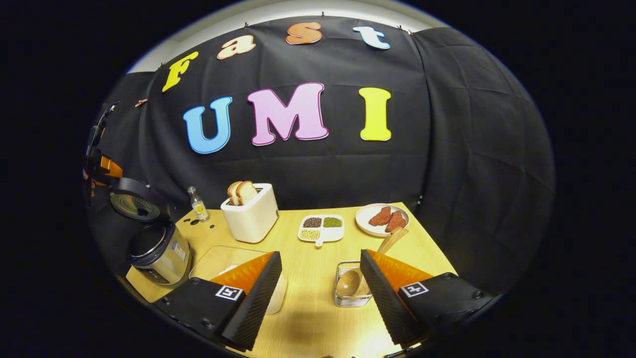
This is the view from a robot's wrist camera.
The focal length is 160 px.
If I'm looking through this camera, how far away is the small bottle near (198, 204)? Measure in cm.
Around 57.0 centimeters.
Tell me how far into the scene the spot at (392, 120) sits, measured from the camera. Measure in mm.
It's about 676 millimeters away.
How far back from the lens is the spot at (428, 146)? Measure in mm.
732 millimeters or so.
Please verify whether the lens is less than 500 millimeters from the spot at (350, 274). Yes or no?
Yes
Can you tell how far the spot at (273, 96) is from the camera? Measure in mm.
About 602 millimeters.
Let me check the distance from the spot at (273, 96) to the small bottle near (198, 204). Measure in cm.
Around 65.1 centimeters.
